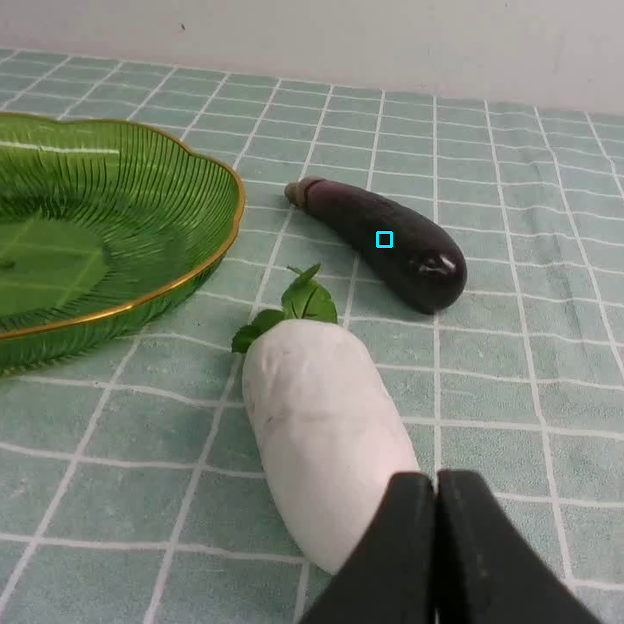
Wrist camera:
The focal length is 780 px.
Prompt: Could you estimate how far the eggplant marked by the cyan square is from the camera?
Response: I'd say 0.43 meters.

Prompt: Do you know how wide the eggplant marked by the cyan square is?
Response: Best guess: 0.04 meters.

